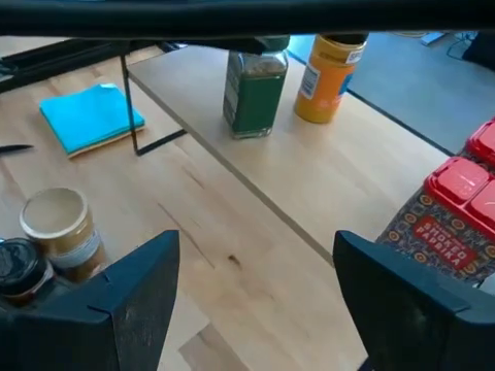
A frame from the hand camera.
from the camera's view, the green-lidded jar is, relative to the black lid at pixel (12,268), on the right.
Along the image's vertical axis, the green-lidded jar is displaced from the black lid in this direction: up.
